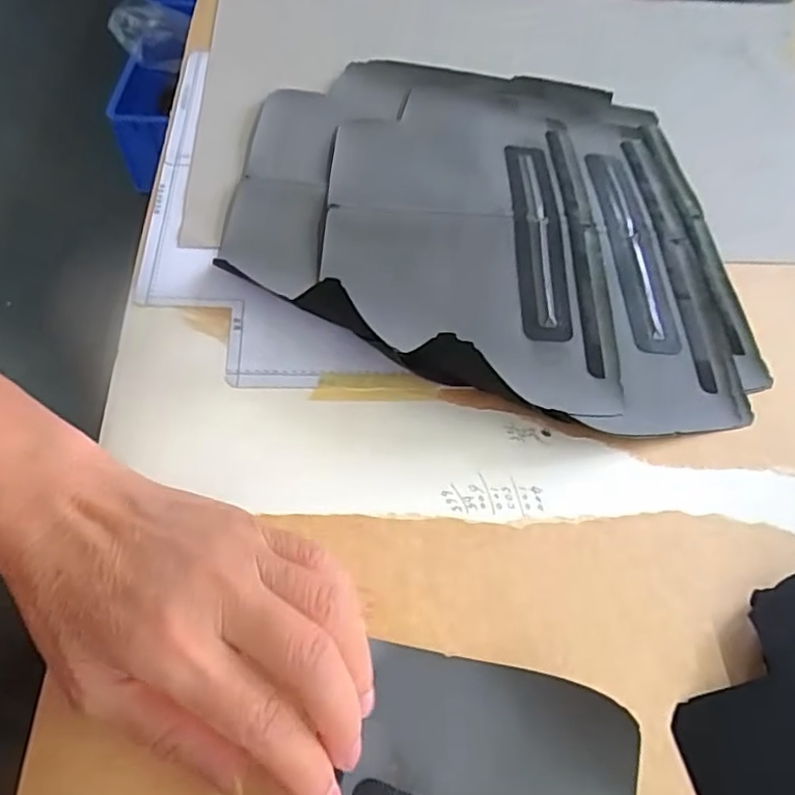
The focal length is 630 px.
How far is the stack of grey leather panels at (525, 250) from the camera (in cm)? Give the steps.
Edges: (227, 215), (772, 378)
Actual size ~ 37.0 cm
Apparent size = sqrt((772 - 227)**2 + (378 - 215)**2) = 569 px
Depth = focal length * actual size / apparent size = 630 * 37.0 / 569 = 41.0 cm
